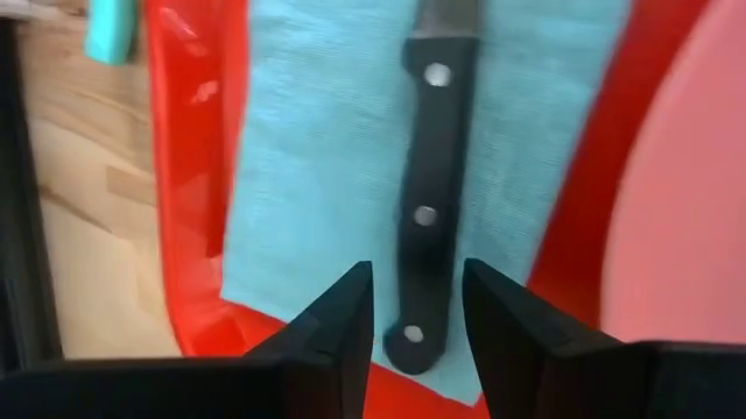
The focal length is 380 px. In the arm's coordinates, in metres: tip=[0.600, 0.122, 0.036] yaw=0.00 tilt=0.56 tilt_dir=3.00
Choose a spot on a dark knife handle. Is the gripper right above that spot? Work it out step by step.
Dark knife handle: at (438, 58)
Spot straight below the gripper: (437, 254)
Gap right in the image ~ -0.003 m
Gap up in the image ~ 0.060 m
Image right, in the arm's axes = (cos(yaw), sin(yaw)) = (cos(0.00), sin(0.00)) = (1.000, 0.000)
Image up, in the arm's axes = (-sin(yaw), cos(yaw)) = (0.000, 1.000)
Move = gap right * image right + gap up * image up = -0.003 * (1.000, 0.000) + 0.060 * (0.000, 1.000) = (-0.003, 0.060) m
Target = tip + move = (0.600, 0.122) + (-0.003, 0.060) = (0.597, 0.182) m
Distance to move = sqrt((-0.003)**2 + 0.060**2) = 0.060 m
Lined up (within 0.02 m)? 0.060 >= 0.02, so no
